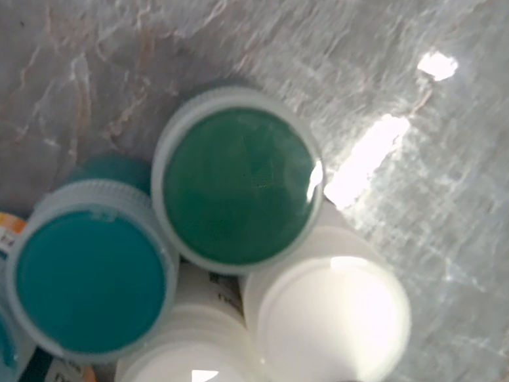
| camera range to the green-lidded can | 8.2 cm |
| the green-lidded can - width | 3.4 cm |
